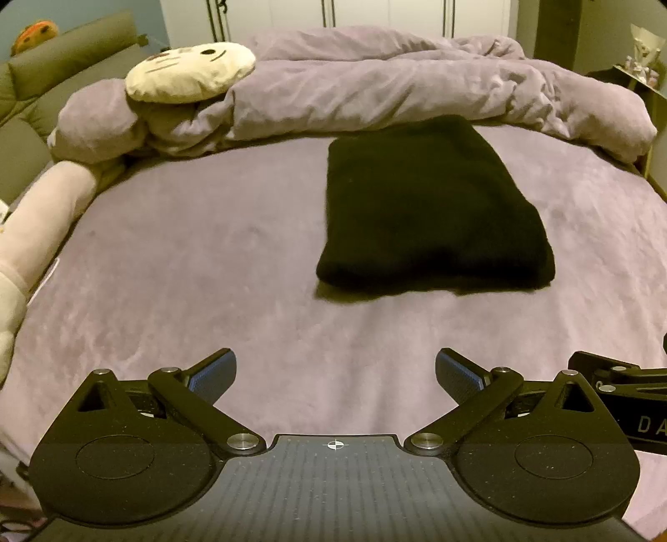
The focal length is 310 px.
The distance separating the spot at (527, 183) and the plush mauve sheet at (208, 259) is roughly 53.3 centimetres.
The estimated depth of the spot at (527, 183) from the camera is 45.5 centimetres.
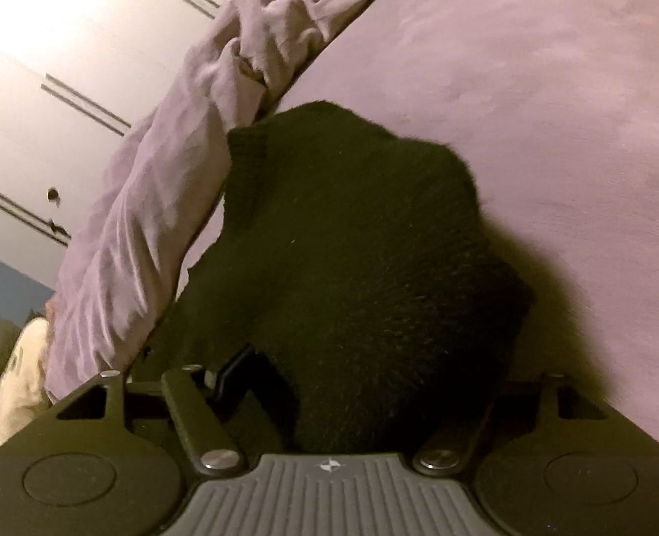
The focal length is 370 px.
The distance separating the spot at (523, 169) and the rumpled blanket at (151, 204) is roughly 45.1 centimetres.
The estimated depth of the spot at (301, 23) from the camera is 41.2 centimetres.
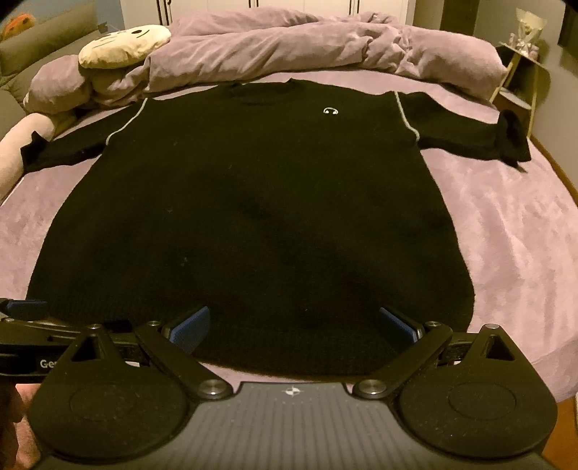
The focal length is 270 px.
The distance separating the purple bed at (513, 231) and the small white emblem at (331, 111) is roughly 37.7 centimetres.
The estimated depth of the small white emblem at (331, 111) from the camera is 46.2 centimetres.
